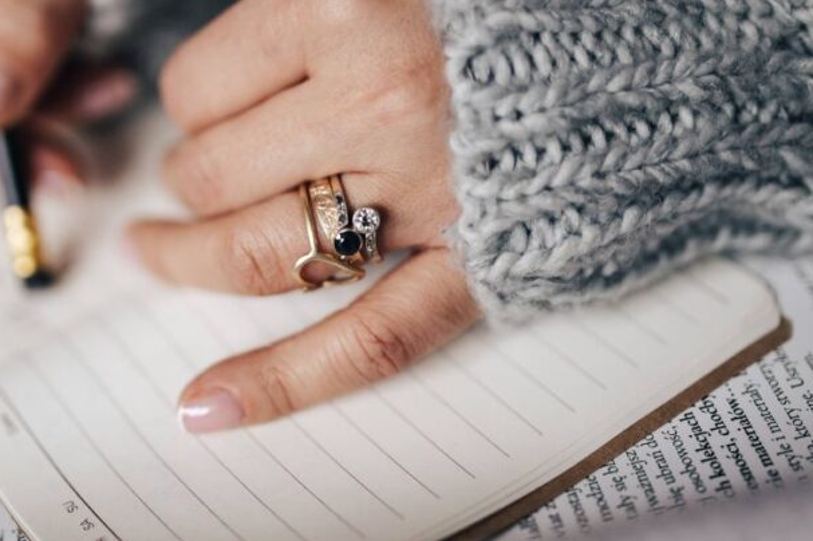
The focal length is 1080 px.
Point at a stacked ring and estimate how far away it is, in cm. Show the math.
Position in the image: (336, 233)
Edge pixels: (327, 178), (344, 281)
Span in pixels = √((344 - 327)² + (281 - 178)²) = 104 px
Actual span ≈ 1.9 cm
Depth = focal length × actual span / span in pixels = 1080 × 1.9 / 104 = 19.7 cm
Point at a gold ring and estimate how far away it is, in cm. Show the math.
Position in the image: (315, 245)
Edge pixels: (307, 184), (328, 285)
Span in pixels = √((328 - 307)² + (285 - 184)²) = 103 px
Actual span ≈ 1.9 cm
Depth = focal length × actual span / span in pixels = 1080 × 1.9 / 103 = 19.9 cm
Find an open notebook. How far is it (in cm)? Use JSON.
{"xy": [268, 480], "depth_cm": 18.8}
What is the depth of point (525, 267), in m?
0.185
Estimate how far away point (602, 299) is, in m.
0.199
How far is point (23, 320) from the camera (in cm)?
23.0
